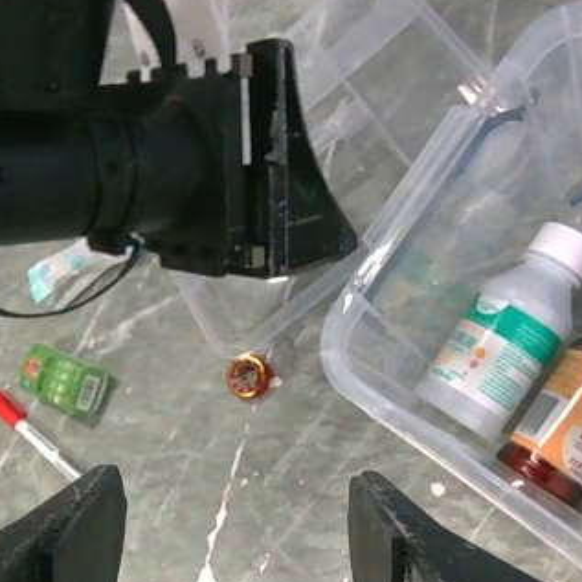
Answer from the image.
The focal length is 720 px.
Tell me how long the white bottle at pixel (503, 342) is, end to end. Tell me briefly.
Roughly 3.9 in at its longest.
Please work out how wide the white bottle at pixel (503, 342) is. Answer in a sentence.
It measures about 1.6 in.
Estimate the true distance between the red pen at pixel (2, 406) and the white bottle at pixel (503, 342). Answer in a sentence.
I'd say 13.5 in.
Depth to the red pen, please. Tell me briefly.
Estimated at 19.8 in.
